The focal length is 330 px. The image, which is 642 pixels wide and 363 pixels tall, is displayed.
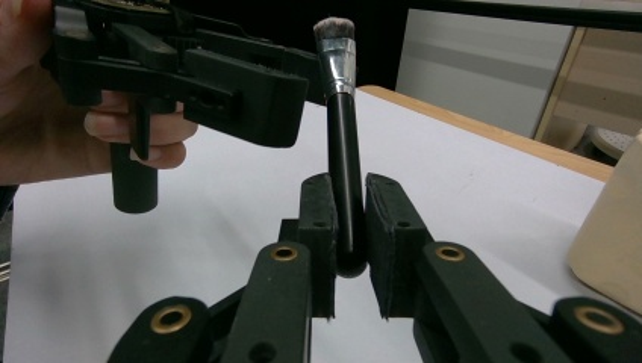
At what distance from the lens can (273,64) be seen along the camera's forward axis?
17.2cm

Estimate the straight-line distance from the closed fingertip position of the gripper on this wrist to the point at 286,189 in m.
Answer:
0.227

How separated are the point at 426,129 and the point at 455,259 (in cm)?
42.4

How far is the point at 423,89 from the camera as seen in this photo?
169.9cm

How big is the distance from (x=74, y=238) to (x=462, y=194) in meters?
0.351

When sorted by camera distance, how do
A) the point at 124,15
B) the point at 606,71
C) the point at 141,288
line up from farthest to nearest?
the point at 606,71 → the point at 141,288 → the point at 124,15

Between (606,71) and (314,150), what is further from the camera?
(606,71)

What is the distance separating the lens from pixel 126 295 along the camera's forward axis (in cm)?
22.3

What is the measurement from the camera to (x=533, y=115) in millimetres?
1325

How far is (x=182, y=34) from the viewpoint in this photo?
0.163 m

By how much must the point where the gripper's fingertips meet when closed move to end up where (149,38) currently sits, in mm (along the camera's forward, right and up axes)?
(8, -72, 59)

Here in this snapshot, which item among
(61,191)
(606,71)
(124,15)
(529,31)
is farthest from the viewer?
(529,31)

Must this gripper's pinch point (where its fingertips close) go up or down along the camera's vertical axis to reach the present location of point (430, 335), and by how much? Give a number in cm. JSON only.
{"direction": "down", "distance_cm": 2.5}

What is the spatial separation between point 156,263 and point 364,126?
12.64 inches

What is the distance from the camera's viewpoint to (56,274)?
238mm

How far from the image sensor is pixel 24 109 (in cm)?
17.2

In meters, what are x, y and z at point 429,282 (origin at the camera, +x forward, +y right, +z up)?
(0.064, 0.021, -0.020)

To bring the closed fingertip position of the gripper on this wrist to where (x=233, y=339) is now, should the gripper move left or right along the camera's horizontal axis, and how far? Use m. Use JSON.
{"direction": "left", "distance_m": 0.021}

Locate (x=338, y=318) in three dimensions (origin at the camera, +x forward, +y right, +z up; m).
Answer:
(0.210, 0.012, -0.088)

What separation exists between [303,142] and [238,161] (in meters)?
0.089

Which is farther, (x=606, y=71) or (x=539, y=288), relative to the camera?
(x=606, y=71)

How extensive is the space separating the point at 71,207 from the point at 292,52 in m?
0.271

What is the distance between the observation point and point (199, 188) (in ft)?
1.100

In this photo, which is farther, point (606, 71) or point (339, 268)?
point (606, 71)

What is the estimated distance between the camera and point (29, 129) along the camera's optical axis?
183 mm

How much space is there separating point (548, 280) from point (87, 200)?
1.319 ft

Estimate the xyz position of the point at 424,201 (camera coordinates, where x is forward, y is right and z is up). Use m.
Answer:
(0.317, 0.100, -0.020)
